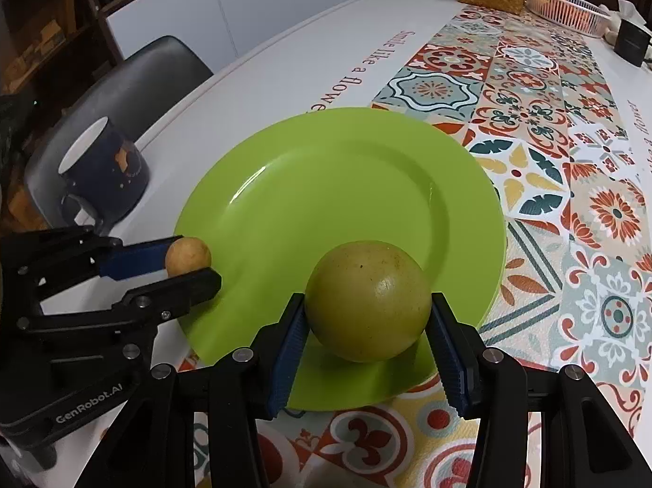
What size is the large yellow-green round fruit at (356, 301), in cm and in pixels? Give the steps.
Physical span ~ 4.7 cm
Opposite edges: (304, 301), (431, 301)
Span in the image = 431 - 304 = 127 px
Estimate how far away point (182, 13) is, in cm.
59.0
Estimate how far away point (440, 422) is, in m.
0.118
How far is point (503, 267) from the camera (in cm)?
14.2
